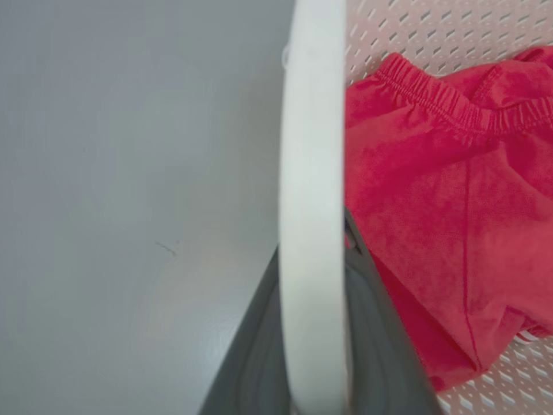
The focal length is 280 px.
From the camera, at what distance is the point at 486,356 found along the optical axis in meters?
0.114

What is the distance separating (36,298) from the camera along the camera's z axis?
18.7cm

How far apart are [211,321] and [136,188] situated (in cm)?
9.7

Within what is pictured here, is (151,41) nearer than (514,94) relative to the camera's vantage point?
No

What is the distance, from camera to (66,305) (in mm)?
187

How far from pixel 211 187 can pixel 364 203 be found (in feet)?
0.321

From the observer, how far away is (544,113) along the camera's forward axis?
119mm

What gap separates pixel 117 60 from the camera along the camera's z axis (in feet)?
0.610

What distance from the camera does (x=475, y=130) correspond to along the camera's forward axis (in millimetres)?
131

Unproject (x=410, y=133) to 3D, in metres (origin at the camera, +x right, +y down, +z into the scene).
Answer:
(0.069, -0.039, 0.137)

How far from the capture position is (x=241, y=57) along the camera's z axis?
0.598ft

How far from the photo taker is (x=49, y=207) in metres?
0.186

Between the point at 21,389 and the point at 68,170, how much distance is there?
144mm

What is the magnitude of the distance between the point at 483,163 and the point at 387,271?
0.227 ft

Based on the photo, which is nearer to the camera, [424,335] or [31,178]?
[424,335]

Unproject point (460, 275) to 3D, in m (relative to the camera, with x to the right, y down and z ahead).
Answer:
(0.079, 0.030, 0.112)

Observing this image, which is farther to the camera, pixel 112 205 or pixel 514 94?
pixel 112 205

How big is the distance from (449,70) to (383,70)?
0.044 meters

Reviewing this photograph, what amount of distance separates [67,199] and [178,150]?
75 millimetres

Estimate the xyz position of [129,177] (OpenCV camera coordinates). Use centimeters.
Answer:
(-9.1, -1.9, 18.5)

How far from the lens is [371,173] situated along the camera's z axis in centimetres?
13.9
